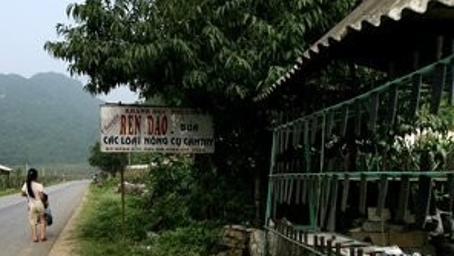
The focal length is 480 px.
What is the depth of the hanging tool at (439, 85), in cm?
289.1
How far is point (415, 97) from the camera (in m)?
3.184
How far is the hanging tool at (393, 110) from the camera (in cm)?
351.3
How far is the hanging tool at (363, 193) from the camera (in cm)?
426.0
